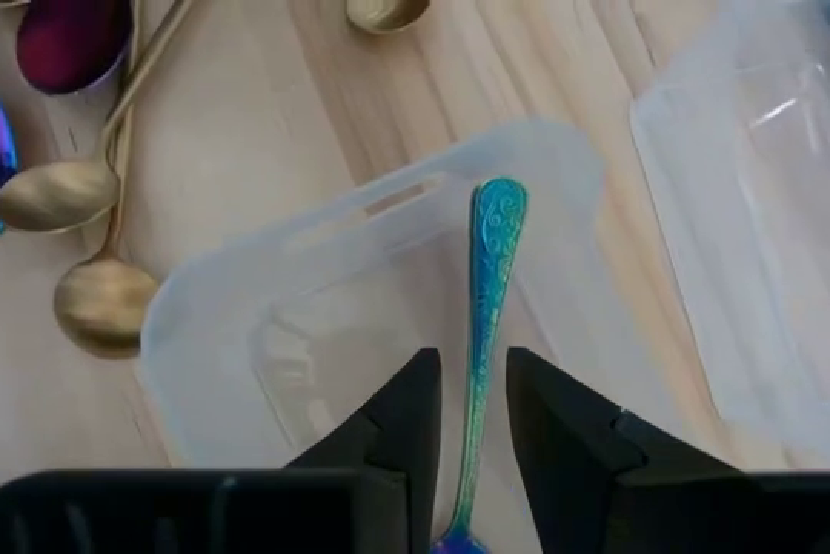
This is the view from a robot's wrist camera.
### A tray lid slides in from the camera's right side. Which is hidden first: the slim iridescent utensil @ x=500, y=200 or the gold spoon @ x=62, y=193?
the slim iridescent utensil

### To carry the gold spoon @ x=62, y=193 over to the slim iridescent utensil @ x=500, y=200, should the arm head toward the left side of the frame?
no

